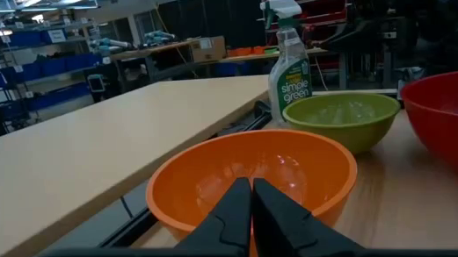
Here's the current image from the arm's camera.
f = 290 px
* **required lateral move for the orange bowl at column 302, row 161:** right
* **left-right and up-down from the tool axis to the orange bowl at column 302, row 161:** 8 cm right; 9 cm down
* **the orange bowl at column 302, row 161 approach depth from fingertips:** 24 cm
